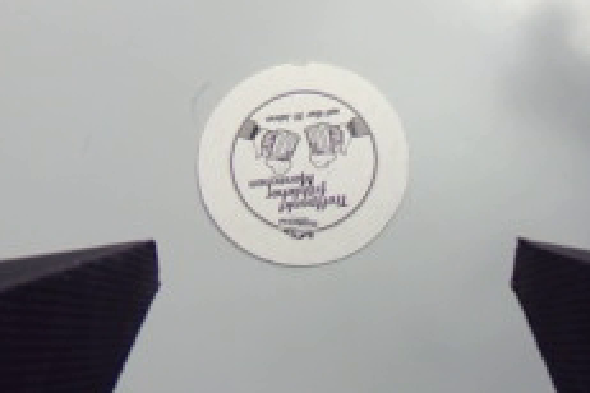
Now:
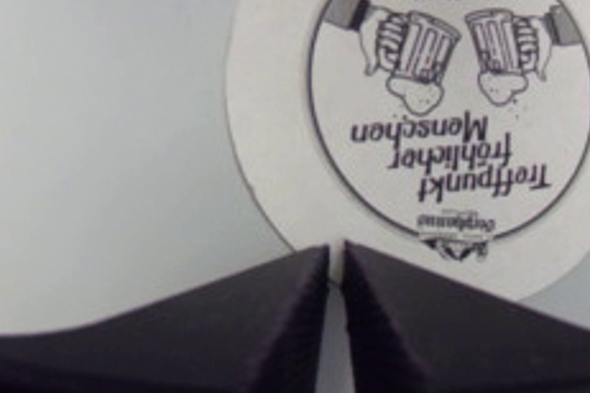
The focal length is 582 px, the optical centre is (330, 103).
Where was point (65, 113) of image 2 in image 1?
out of view
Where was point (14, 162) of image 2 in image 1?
out of view
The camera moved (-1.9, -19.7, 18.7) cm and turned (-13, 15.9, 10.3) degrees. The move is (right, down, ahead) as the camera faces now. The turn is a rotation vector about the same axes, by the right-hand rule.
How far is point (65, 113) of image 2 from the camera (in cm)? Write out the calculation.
Match in image 1: out of view, so can't triangulate
Estimated depth ~ 11.0 cm
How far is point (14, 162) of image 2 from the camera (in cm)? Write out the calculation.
Match in image 1: out of view, so can't triangulate
Estimated depth ~ 10.6 cm
